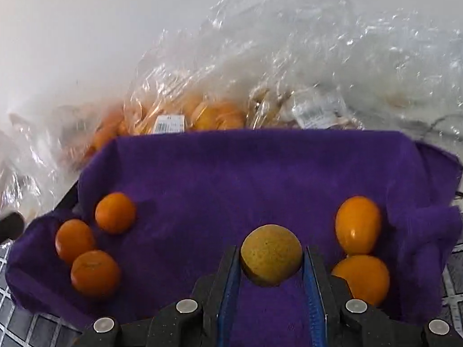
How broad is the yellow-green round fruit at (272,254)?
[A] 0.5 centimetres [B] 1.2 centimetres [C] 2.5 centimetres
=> [C] 2.5 centimetres
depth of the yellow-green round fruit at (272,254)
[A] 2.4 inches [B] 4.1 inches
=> [B] 4.1 inches
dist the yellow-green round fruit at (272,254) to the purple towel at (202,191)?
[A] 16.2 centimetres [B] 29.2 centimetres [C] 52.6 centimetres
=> [A] 16.2 centimetres
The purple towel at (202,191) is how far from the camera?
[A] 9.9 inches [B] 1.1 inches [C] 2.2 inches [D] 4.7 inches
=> [A] 9.9 inches
